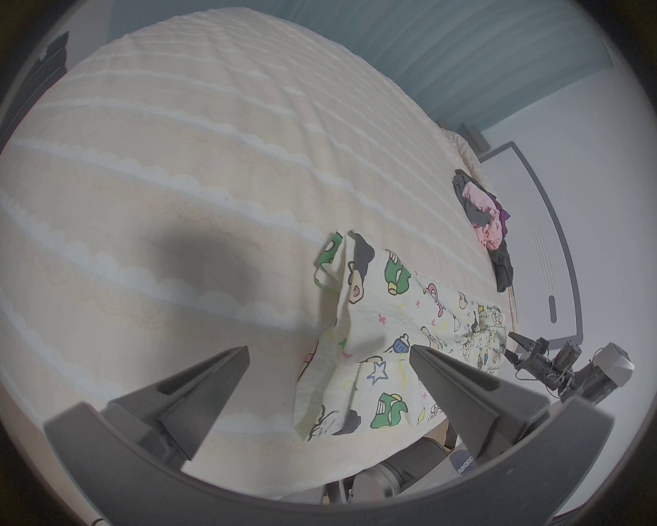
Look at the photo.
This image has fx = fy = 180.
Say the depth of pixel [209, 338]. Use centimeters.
Approx. 9.6 cm.
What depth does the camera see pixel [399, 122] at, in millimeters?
Approx. 413 mm.
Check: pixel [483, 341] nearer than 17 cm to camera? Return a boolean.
False
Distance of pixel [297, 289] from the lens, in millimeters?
Approx. 137 mm.
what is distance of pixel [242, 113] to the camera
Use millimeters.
Approx. 149 mm.
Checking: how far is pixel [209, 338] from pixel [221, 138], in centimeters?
Approx. 17.3 cm.
